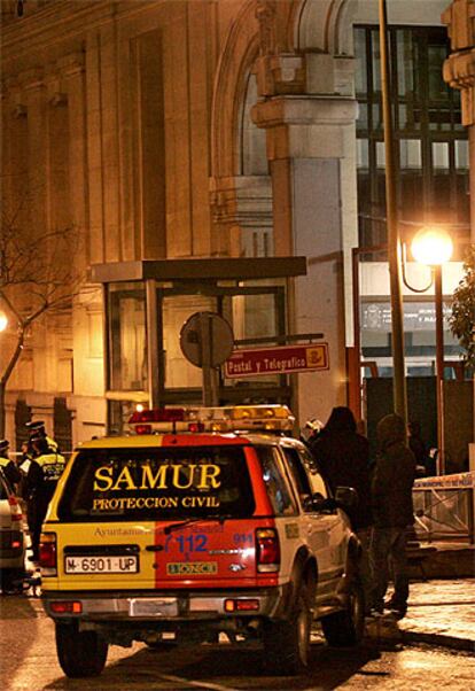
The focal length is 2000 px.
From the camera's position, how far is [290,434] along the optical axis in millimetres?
20188

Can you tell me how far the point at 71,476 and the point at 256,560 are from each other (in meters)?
1.44

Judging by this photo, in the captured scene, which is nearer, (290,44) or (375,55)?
(290,44)

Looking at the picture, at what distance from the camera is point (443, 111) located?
39.7 m

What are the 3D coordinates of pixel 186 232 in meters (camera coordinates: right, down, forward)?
(-0.92, -2.04, 36.12)

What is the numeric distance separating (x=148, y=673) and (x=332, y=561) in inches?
65.9

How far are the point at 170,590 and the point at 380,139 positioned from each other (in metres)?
26.2

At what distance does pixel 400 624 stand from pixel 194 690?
3.65 meters

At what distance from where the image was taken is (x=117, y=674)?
1367 centimetres

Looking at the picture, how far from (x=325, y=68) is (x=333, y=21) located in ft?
2.35

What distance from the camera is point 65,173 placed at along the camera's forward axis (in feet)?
147

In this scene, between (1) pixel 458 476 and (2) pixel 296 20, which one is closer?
(1) pixel 458 476

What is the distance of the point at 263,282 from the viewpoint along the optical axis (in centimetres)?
2469

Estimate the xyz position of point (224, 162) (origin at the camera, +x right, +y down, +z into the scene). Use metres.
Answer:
(-0.22, -3.10, 33.97)

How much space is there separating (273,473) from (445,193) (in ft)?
87.2

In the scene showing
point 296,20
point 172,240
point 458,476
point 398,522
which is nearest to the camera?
point 398,522

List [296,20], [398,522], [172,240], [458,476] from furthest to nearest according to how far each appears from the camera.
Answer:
[172,240] → [296,20] → [458,476] → [398,522]

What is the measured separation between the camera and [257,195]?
33625 mm

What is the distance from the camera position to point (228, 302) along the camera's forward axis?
24484mm

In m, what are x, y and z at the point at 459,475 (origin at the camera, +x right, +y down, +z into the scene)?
(2.46, 1.44, 22.19)

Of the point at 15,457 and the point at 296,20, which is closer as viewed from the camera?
the point at 296,20

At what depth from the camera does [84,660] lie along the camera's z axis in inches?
529

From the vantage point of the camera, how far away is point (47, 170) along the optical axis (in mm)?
44812
